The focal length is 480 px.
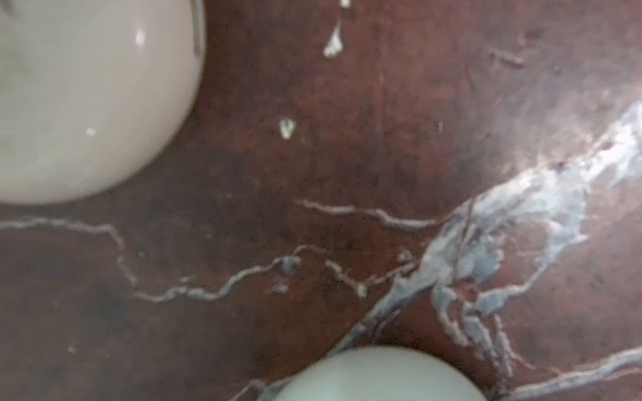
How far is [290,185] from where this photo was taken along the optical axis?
0.085 metres

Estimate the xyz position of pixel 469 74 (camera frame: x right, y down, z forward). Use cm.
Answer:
(2.5, -1.9, 7.5)

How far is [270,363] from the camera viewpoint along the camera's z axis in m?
0.099

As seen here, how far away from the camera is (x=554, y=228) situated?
0.272ft

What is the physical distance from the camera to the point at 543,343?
92mm

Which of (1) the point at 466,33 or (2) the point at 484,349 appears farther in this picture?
(2) the point at 484,349

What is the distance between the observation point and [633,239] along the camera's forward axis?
0.269 ft

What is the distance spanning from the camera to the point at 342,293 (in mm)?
92

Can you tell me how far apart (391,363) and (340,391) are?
0.010 metres

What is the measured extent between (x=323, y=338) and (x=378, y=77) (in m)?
0.049

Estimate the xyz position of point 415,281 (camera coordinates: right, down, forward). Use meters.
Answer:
(0.018, 0.014, 0.090)

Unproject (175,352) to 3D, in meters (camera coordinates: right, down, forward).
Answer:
(-0.028, 0.028, 0.101)

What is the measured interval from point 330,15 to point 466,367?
6.9 cm

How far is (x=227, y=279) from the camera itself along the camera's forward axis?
0.307ft

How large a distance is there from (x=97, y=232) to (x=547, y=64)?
0.274 feet

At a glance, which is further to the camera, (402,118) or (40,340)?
(40,340)

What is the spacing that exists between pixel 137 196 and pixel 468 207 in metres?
0.059

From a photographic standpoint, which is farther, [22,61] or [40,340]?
[40,340]

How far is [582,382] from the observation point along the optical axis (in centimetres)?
9.4

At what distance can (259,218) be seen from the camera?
0.088 meters

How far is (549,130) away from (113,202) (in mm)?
77
